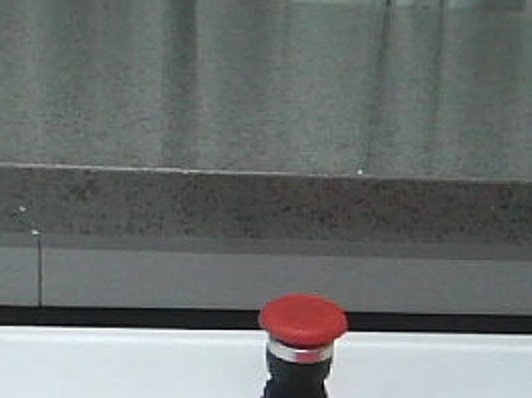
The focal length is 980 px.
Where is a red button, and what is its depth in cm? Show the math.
Pixel: (297, 319)
Edge pixels: (261, 321), (347, 321)
Span in pixels = 347 - 261 = 86 px
Real span ≈ 3.7 cm
Distance from the camera = focal length · real span / span in pixels = 980 · 3.7 / 86 = 42.2 cm
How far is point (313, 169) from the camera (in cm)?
55.0
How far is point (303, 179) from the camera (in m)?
0.540
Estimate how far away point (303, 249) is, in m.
0.564
